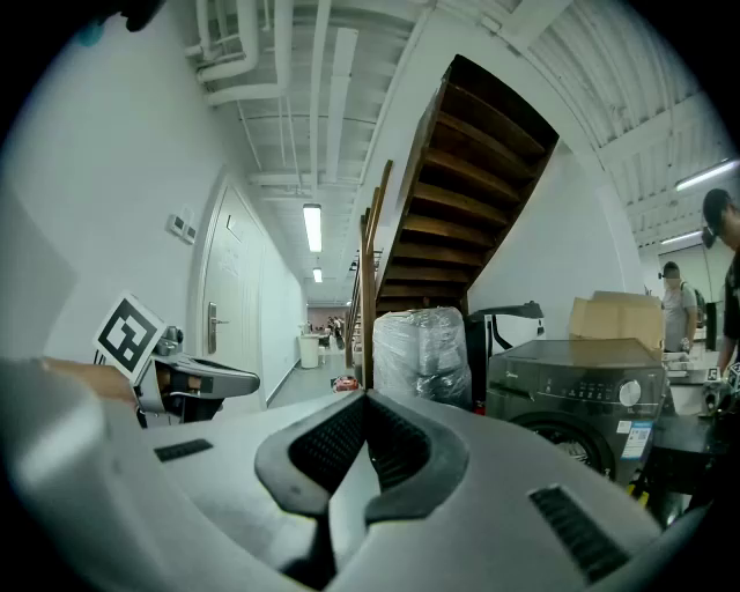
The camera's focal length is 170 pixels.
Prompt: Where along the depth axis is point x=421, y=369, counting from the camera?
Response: It's about 1006 mm away.

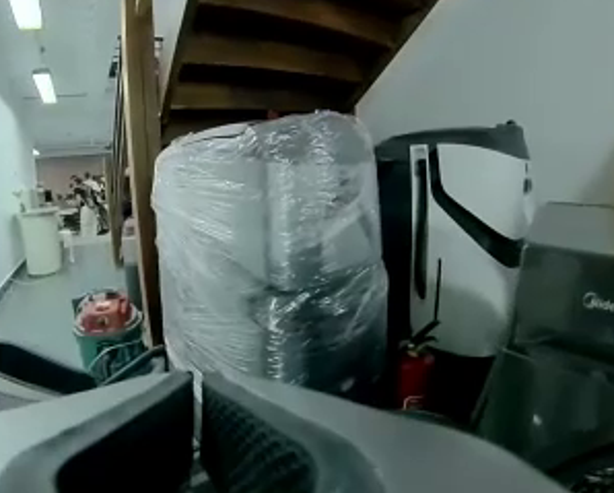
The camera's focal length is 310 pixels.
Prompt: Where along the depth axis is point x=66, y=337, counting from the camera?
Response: It's about 1562 mm away.

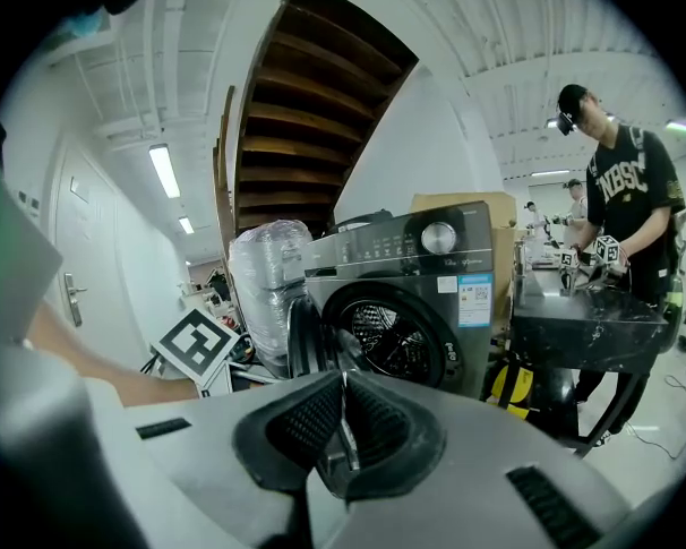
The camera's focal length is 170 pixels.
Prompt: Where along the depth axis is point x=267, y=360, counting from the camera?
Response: It's about 1080 mm away.

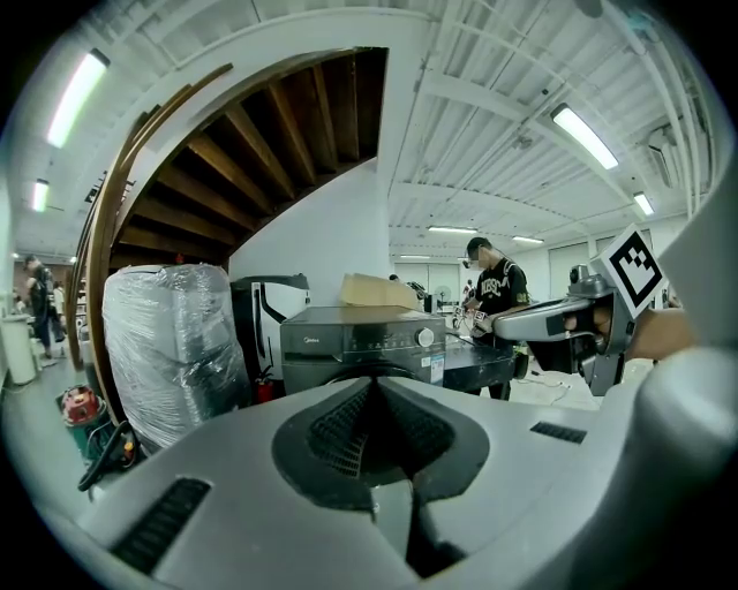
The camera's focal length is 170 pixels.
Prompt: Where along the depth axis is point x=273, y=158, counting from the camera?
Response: It's about 1099 mm away.

